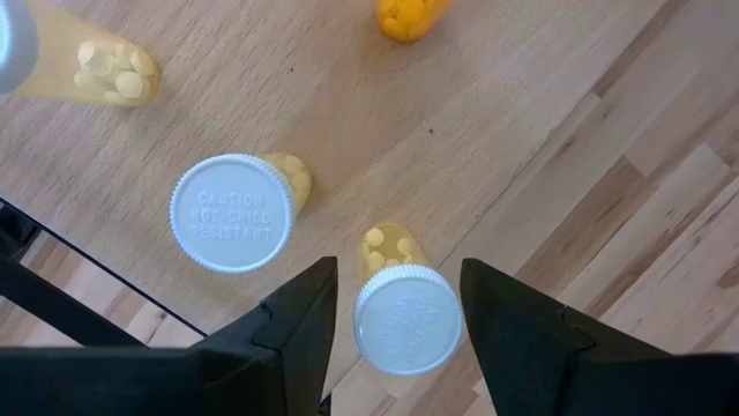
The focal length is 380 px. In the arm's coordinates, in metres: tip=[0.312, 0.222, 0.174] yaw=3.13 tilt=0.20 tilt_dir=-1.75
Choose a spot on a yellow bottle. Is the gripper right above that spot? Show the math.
Yellow bottle: pixel (397, 303)
Spot straight below the gripper: (406, 276)
Error right in the picture: about -0.005 m
Error up in the picture: about 0.003 m
Picture right, in the arm's axes = (cos(yaw), sin(yaw)) = (cos(3.13), sin(3.13)) = (-1.000, 0.012)
Picture up, in the arm's axes = (-sin(yaw), cos(yaw)) = (-0.012, -1.000)
Move = error right * picture right + error up * picture up = -0.005 * (-1.000, 0.012) + 0.003 * (-0.012, -1.000) = (0.005, -0.003) m
Goal = tip + move = (0.312, 0.222) + (0.005, -0.003) = (0.317, 0.219) m
Distance to move = sqrt(0.005^2 + (-0.003)^2) = 0.006 m
Lined up (within 0.02 m)? 0.006 < 0.02, so yes
